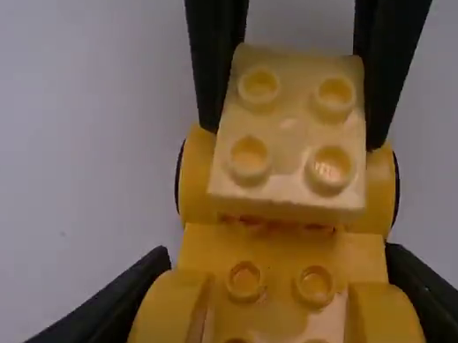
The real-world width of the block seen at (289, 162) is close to 0.032 m.
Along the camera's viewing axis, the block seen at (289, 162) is 0.072 m out.
